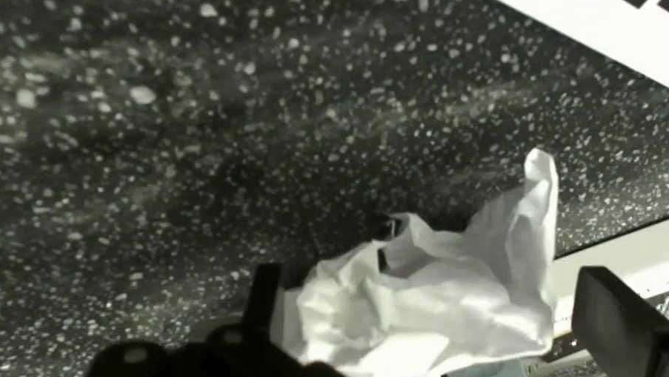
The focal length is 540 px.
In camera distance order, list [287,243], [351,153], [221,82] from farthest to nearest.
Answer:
[287,243], [351,153], [221,82]

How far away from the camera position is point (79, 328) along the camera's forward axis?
187 millimetres

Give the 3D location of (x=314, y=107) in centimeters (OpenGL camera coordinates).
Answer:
(-0.5, 2.1, -13.9)

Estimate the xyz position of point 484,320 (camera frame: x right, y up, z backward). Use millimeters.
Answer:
(46, -40, -164)

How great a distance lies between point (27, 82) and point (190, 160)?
0.041m

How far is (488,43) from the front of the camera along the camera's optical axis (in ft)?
0.447

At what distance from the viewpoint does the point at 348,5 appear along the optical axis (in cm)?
12.0

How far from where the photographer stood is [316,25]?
12.2 cm

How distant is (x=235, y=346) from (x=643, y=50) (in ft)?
0.377

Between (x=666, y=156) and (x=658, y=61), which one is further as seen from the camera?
(x=666, y=156)

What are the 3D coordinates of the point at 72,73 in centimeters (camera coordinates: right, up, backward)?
(-5.6, 2.5, -11.7)

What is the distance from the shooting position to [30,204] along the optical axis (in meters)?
0.141

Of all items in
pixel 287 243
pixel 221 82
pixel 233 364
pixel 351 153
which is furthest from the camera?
pixel 287 243

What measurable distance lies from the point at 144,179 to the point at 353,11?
0.069 metres

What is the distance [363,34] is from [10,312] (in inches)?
5.54

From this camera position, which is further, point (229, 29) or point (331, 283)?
point (331, 283)

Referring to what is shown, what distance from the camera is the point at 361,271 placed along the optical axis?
0.176 m

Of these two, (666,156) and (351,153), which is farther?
(666,156)

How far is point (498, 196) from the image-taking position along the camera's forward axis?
0.602 ft

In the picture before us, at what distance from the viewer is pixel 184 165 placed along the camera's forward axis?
5.63 inches

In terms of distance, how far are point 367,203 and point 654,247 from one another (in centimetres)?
12.6

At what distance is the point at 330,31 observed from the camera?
12.4cm
